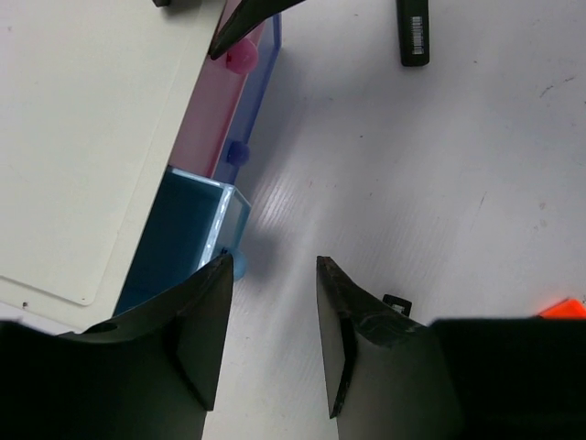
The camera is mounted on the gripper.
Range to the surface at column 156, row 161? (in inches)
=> 6.1 inches
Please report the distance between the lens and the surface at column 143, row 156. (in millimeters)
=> 154 millimeters
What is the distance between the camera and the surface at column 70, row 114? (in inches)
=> 6.1 inches
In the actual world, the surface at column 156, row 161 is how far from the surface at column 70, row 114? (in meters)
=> 0.044 meters
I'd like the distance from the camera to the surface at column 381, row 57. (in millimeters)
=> 320 millimeters
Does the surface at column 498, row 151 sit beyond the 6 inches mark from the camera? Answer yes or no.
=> yes
